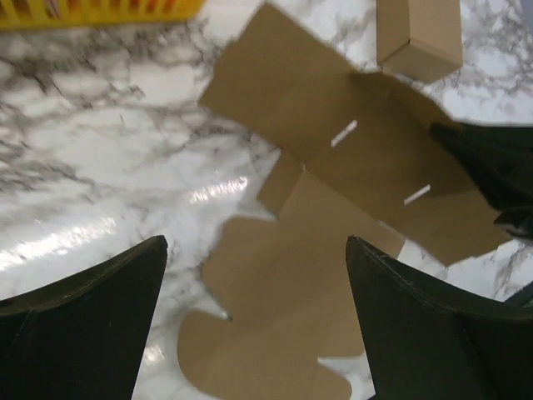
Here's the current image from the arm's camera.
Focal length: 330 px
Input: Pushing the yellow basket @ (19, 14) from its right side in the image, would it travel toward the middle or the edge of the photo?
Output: the edge
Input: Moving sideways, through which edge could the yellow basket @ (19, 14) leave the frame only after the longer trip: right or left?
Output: right
